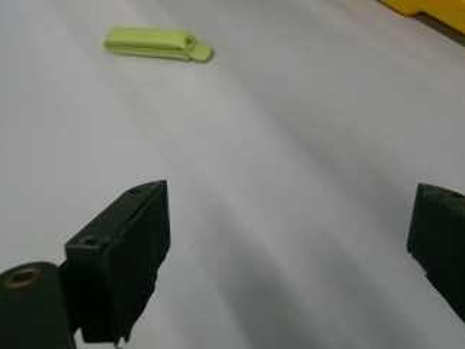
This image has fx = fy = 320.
Estimate the distance between the camera and the lime-green clip at (x=135, y=41). (Unit: inches)
Answer: Around 7.3 inches
what length is the lime-green clip at (x=135, y=41)
(Unit: inches)
Answer: Around 2.5 inches
How broad is the lime-green clip at (x=135, y=41), in inches?
Answer: Around 0.6 inches
